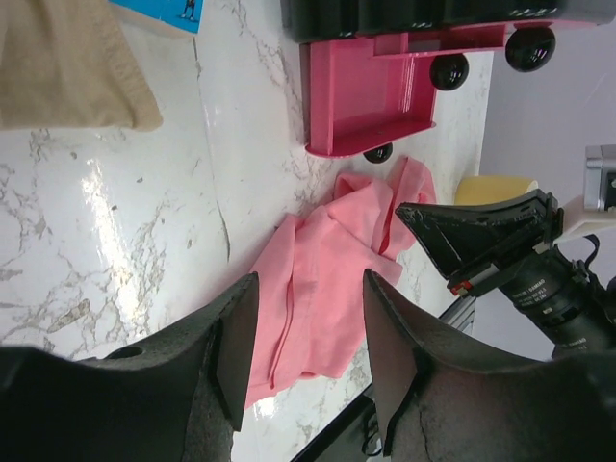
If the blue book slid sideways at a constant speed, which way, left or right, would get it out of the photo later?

Right

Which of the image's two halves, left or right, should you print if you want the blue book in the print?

Left

